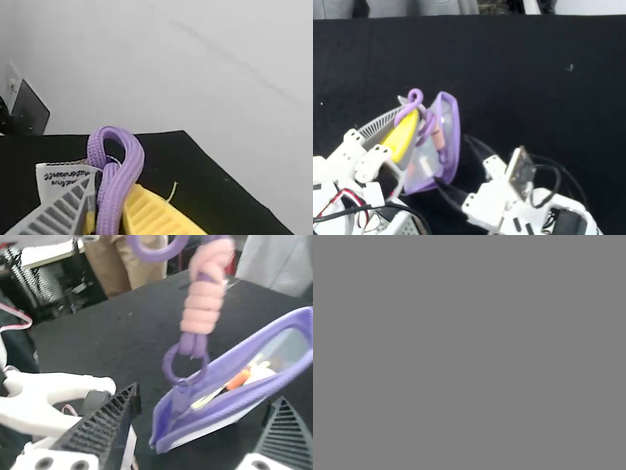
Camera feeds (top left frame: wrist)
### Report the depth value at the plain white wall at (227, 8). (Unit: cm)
80.7 cm

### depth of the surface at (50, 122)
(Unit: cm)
134.6 cm

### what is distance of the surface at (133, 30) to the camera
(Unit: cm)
101.3 cm

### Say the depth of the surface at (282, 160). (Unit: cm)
73.5 cm

